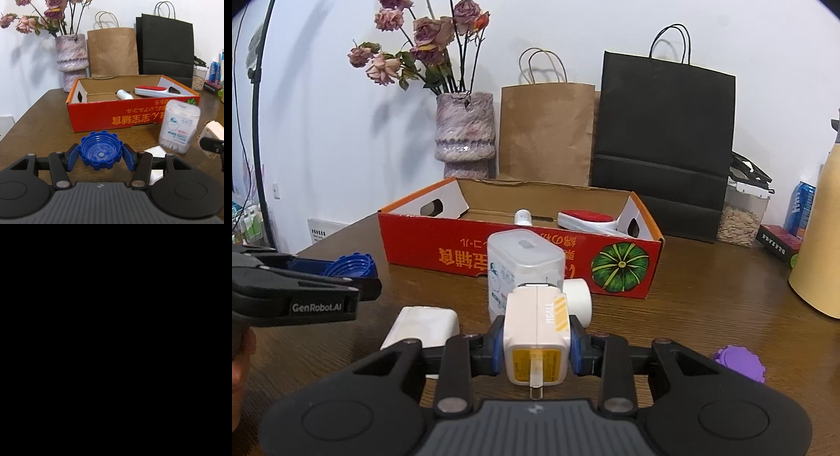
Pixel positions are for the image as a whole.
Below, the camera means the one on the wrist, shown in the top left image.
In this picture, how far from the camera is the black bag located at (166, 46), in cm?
It's roughly 44.6 cm from the lens.
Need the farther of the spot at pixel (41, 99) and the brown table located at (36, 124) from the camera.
My answer is the spot at pixel (41, 99).
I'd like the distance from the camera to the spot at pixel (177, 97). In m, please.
The spot at pixel (177, 97) sits about 0.265 m away.
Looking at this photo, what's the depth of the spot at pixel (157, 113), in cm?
27.7 cm or so.
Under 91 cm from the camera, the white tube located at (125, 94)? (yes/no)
yes
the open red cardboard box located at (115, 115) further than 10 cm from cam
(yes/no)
yes
